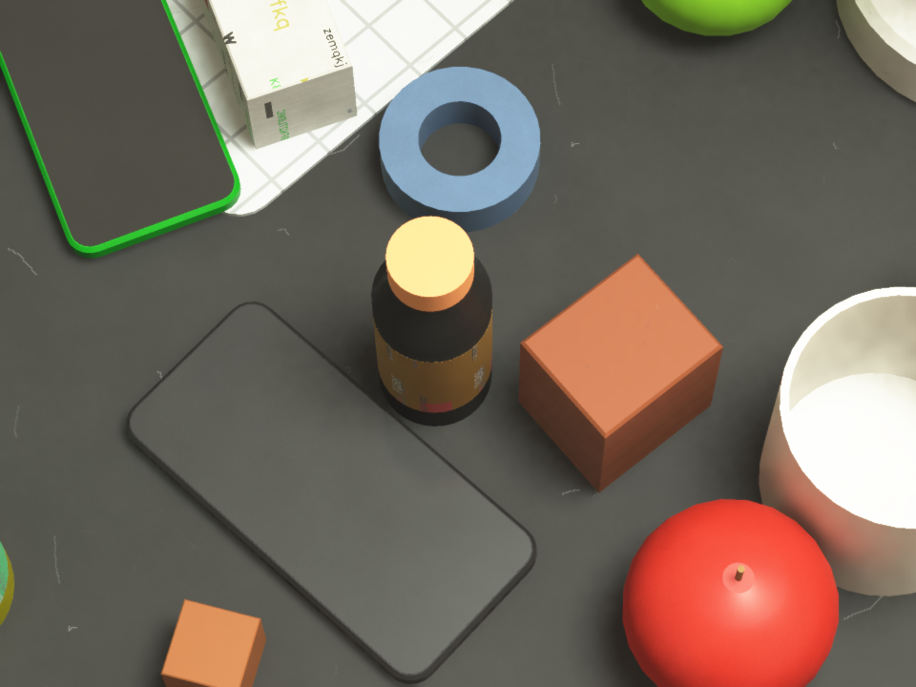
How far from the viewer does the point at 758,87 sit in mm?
1083

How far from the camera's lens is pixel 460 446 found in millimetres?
1028

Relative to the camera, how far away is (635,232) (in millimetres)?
1060

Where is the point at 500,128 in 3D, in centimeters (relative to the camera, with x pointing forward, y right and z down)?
(105.6, 1.6, -8.3)

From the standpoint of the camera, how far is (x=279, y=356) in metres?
1.033

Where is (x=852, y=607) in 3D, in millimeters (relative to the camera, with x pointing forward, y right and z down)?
(1003, 144, 96)

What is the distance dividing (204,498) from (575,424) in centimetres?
14.1

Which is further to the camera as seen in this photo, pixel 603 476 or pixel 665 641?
pixel 603 476

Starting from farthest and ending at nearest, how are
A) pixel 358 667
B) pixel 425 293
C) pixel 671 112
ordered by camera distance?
pixel 671 112
pixel 358 667
pixel 425 293

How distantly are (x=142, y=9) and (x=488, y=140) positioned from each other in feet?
0.482

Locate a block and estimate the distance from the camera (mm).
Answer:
(618, 372), 972 mm

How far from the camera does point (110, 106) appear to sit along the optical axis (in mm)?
1071

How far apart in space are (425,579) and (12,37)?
276mm

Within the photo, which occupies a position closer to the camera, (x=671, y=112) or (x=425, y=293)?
(x=425, y=293)

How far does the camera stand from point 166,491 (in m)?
1.022

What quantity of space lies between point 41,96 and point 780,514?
335 millimetres

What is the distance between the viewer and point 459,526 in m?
1.007

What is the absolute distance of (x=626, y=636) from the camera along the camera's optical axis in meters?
1.000
